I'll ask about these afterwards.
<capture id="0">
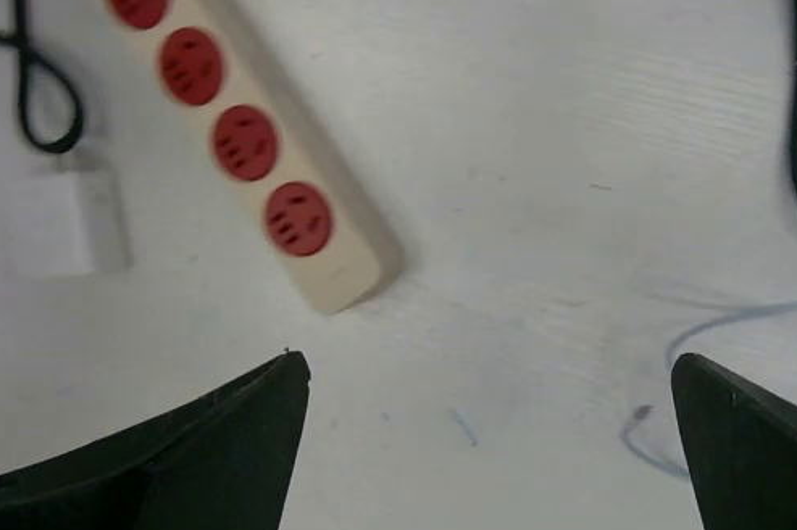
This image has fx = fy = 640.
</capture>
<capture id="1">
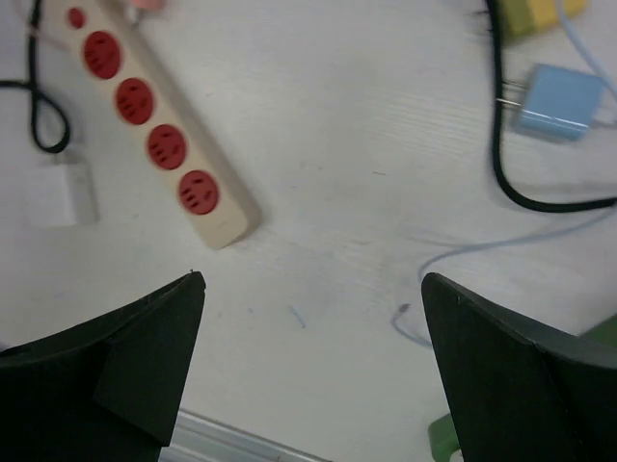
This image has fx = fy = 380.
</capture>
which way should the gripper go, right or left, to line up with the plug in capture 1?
left
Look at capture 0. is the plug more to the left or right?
left
